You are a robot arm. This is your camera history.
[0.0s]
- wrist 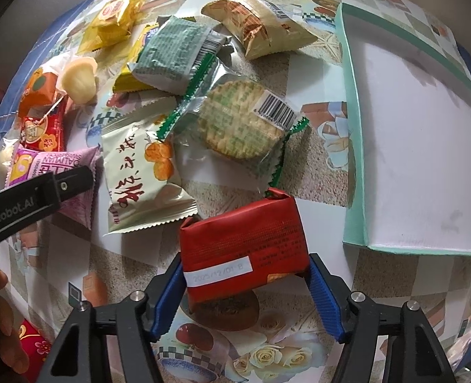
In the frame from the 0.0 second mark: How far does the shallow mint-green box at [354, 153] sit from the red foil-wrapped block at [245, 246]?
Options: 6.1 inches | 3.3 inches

3.3 inches

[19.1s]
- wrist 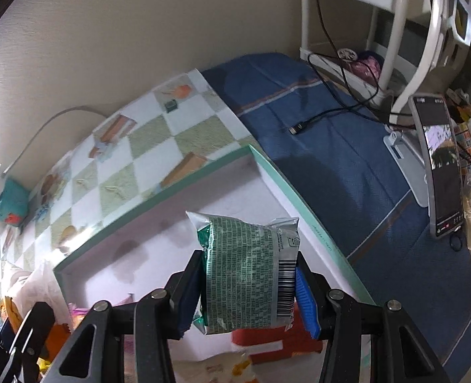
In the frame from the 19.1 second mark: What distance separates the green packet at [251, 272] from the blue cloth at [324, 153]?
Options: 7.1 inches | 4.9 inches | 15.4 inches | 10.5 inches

7.1 inches

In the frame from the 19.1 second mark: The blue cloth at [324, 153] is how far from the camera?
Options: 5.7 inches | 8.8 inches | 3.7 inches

8.8 inches

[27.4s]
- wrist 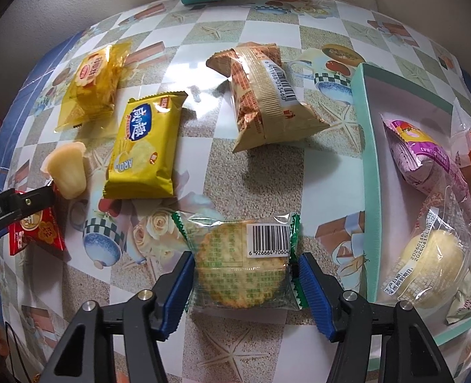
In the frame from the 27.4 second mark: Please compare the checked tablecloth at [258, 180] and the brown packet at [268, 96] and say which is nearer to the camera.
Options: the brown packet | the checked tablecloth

the brown packet

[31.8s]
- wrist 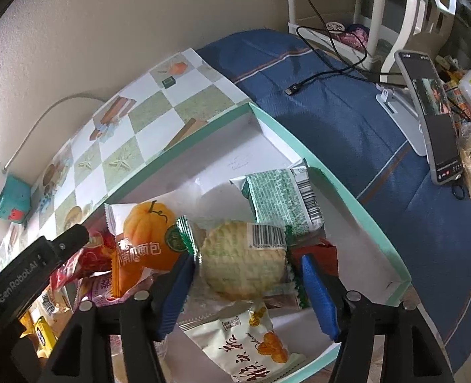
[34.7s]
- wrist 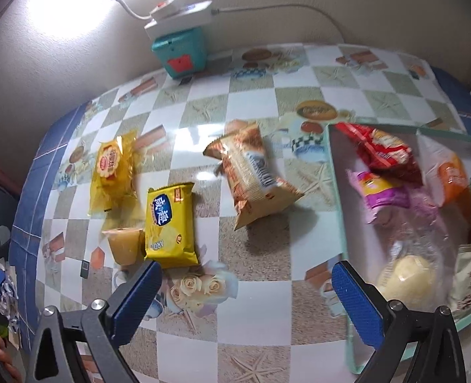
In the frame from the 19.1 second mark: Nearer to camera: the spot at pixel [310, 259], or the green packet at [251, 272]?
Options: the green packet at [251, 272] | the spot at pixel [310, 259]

the green packet at [251, 272]

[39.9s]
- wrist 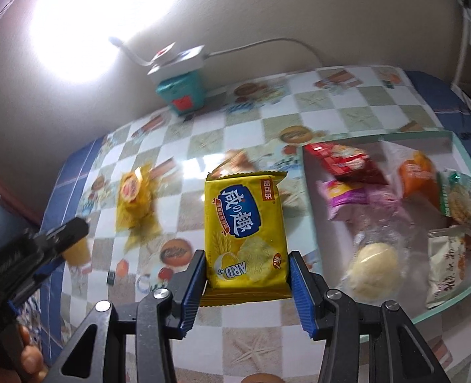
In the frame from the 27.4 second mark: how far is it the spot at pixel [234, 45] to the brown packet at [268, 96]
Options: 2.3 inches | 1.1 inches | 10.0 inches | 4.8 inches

4.8 inches

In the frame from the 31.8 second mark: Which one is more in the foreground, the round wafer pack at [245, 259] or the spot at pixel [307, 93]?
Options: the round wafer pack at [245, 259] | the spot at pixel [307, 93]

the round wafer pack at [245, 259]

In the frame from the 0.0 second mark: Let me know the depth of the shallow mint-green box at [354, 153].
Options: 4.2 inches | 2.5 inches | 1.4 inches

4.2 inches

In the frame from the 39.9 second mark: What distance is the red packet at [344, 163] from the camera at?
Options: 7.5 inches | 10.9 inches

7.5 inches

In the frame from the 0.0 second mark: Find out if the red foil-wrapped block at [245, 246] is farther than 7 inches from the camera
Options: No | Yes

No

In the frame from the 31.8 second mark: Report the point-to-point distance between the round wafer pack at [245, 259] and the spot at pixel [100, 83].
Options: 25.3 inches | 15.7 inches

15.7 inches

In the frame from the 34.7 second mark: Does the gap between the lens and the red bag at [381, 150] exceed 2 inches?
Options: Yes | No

Yes

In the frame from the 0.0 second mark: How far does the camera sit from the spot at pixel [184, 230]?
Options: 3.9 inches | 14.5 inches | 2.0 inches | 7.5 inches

3.9 inches

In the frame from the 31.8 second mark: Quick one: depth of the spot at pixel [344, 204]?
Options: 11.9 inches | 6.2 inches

6.2 inches

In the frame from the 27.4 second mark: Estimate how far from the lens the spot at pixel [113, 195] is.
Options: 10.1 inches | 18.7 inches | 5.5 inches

5.5 inches

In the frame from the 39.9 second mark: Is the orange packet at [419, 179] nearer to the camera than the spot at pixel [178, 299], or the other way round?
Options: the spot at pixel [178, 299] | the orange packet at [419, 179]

the spot at pixel [178, 299]

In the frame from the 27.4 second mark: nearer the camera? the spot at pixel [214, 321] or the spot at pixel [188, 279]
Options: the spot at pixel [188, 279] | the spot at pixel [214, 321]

the spot at pixel [188, 279]

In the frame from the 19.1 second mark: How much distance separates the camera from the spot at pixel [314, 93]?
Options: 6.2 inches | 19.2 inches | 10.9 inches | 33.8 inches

10.9 inches

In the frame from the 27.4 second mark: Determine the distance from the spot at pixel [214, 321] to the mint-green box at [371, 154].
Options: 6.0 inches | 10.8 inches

6.0 inches

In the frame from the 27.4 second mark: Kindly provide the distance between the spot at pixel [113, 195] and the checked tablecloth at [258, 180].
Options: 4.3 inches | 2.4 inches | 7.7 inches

4.3 inches

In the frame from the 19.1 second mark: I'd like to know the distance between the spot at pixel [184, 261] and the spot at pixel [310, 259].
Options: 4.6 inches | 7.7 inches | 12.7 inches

4.6 inches

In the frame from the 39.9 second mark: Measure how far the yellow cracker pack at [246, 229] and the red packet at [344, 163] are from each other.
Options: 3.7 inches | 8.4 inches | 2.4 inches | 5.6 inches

5.6 inches

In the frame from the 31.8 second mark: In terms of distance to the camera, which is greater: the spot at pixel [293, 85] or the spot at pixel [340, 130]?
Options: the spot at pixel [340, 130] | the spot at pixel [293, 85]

the spot at pixel [293, 85]

